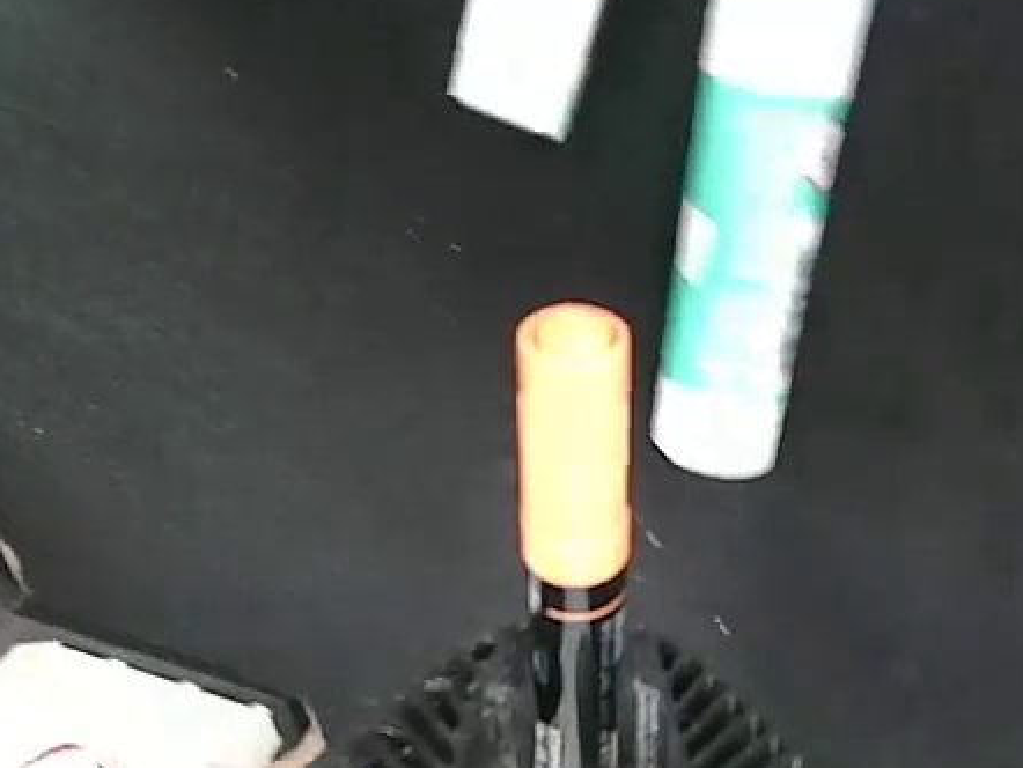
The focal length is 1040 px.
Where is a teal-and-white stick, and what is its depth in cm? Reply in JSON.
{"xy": [751, 241], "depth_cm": 16.2}
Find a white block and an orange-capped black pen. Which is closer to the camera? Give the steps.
White block: at (526, 40), depth ≈ 14.9 cm
Orange-capped black pen: at (572, 447), depth ≈ 11.3 cm
Comparison: 11.3 < 14.9
Closer to the camera: orange-capped black pen
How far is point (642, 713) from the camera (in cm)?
12.6
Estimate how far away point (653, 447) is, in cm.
19.1
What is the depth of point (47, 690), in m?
0.218
